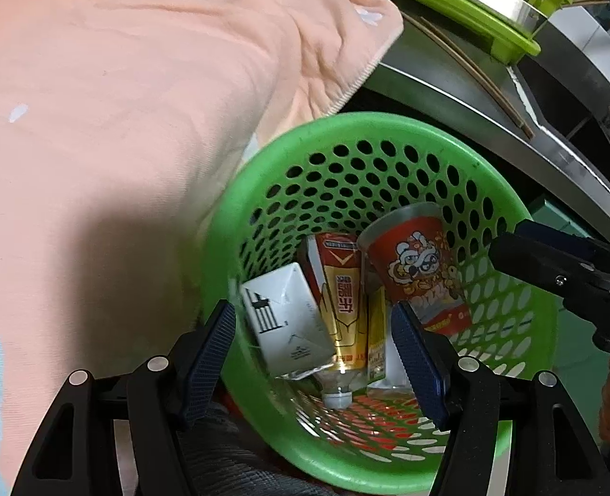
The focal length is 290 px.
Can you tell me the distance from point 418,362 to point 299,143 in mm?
153

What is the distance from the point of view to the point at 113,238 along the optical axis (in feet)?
0.339

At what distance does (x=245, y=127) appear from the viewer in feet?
0.552

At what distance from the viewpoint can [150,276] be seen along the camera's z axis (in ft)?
0.391

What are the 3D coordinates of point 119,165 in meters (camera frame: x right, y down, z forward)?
(-0.087, -0.037, 0.113)

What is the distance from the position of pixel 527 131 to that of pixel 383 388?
11.39 inches

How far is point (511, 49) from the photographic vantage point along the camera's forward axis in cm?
27.7

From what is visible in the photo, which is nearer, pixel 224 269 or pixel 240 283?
pixel 224 269

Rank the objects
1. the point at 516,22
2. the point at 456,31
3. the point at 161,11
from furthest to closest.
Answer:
the point at 456,31, the point at 516,22, the point at 161,11

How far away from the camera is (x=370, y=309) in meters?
0.278

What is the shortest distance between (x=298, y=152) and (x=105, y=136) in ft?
0.404

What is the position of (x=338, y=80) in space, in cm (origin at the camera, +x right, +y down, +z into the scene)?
(2.6, -13.5, 21.0)

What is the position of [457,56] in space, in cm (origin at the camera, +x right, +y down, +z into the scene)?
(17.1, -21.2, 24.4)

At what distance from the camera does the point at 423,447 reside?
0.152 m

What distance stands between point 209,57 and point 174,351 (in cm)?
17.1

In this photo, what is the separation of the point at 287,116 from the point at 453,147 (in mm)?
146

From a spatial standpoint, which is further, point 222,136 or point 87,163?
point 222,136

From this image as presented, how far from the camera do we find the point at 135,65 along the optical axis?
0.140 metres

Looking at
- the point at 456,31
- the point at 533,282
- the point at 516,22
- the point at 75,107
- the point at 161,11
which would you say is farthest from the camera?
the point at 456,31

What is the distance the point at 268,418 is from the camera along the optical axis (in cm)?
11.7

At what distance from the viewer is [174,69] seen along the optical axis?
14.4 centimetres

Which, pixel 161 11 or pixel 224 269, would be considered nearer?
pixel 224 269
